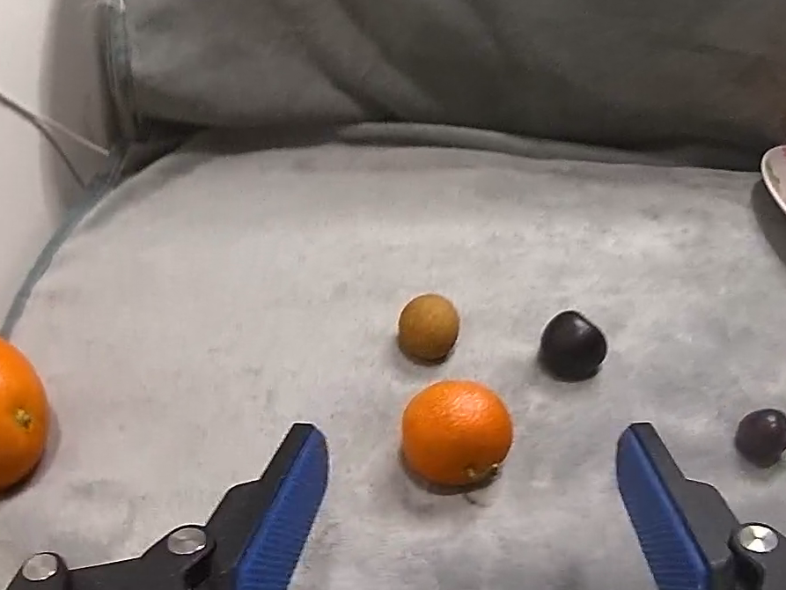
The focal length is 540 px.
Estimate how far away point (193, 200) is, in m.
0.282
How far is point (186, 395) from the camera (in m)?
0.191
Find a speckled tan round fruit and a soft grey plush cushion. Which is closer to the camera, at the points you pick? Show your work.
Speckled tan round fruit: pixel (427, 331), depth ≈ 21.2 cm
Soft grey plush cushion: pixel (617, 5), depth ≈ 28.4 cm
Comparison: 21.2 < 28.4
Closer: speckled tan round fruit
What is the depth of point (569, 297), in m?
0.254
